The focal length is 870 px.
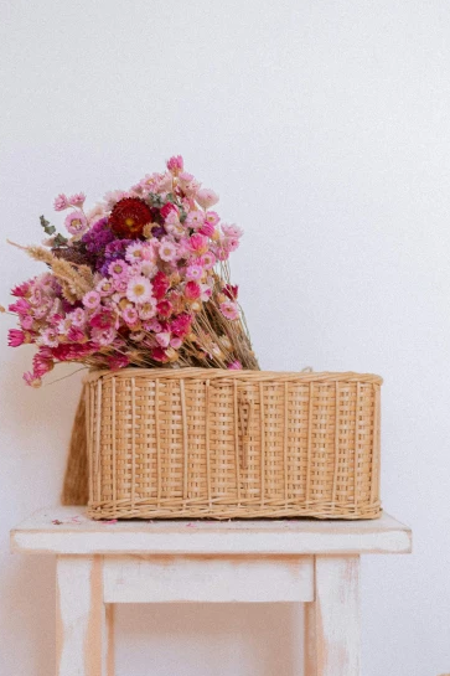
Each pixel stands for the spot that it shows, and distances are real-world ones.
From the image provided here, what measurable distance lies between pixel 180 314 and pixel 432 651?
818 mm

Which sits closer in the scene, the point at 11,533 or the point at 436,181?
the point at 11,533

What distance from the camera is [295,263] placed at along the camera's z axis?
1.56 m

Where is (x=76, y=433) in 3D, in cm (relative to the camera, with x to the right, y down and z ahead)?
(-25, 16, 146)

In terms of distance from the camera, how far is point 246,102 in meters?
1.60

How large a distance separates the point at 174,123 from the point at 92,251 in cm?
55

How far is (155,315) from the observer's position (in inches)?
42.4

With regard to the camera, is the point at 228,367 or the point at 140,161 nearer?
the point at 228,367

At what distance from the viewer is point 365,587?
1.50 meters

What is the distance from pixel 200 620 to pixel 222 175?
2.59ft

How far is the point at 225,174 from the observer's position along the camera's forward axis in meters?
1.58

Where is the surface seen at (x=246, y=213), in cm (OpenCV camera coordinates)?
(4, -22, 157)

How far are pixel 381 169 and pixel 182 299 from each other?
0.66 m

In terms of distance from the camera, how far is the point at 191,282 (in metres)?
1.07

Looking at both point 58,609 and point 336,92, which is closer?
point 58,609

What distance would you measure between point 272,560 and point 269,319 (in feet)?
1.80

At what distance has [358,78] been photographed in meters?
1.61

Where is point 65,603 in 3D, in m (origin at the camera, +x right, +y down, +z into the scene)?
(-0.20, 0.34, 1.08)

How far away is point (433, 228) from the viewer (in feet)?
5.18

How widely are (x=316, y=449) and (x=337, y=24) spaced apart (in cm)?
87

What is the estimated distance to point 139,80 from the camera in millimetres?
1597
